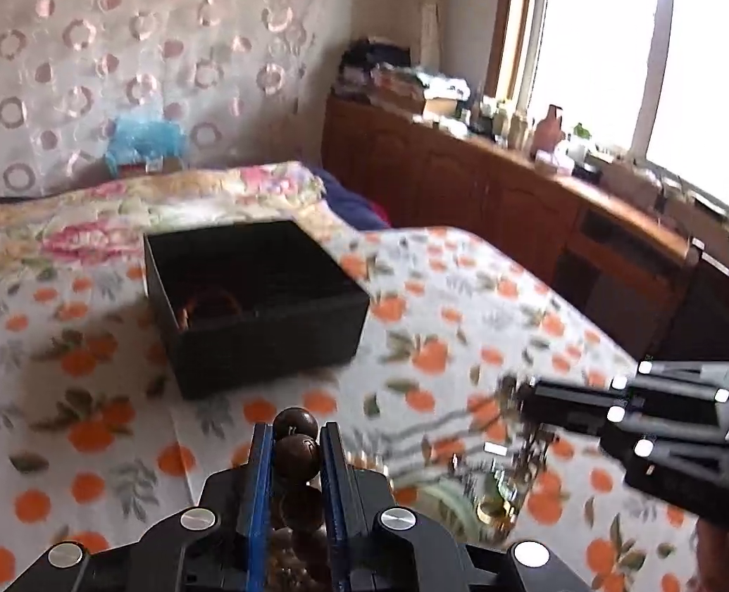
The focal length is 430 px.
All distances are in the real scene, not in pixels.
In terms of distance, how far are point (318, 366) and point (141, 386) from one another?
12.0 cm

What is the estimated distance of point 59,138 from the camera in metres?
1.52

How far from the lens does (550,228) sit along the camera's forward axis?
4.501 feet

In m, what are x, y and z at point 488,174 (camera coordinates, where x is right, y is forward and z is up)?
(0.470, 1.535, 0.451)

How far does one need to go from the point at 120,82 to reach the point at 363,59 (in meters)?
1.20

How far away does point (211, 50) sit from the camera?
1.74 m

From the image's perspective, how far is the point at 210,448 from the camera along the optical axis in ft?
0.73

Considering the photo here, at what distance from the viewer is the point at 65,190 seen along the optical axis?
1.65 meters

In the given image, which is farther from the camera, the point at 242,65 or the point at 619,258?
the point at 242,65

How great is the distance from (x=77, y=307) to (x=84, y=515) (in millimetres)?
190

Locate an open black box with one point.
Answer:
[252, 307]

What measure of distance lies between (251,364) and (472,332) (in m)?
0.20

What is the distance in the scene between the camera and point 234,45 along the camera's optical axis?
70.09 inches

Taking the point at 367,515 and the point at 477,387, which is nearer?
the point at 367,515

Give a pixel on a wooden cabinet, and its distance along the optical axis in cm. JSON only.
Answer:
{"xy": [509, 200], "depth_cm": 148.4}

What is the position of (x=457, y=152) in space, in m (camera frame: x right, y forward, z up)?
(0.379, 1.633, 0.567)

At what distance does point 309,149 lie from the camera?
2.31 m

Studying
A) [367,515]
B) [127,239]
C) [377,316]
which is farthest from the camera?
[127,239]

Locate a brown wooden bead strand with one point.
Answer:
(294,456)

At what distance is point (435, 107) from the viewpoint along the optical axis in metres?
1.78
